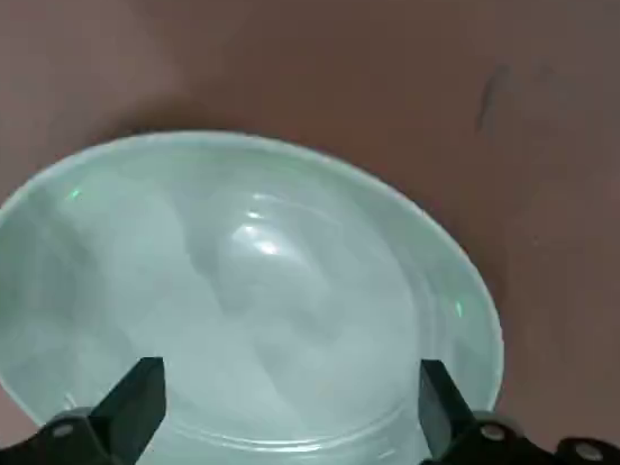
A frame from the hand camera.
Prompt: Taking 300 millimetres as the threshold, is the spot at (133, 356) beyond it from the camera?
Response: no

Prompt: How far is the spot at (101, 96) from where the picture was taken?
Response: 140 millimetres

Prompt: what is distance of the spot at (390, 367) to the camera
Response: 182 millimetres

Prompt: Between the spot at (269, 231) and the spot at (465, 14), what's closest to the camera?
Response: the spot at (465, 14)

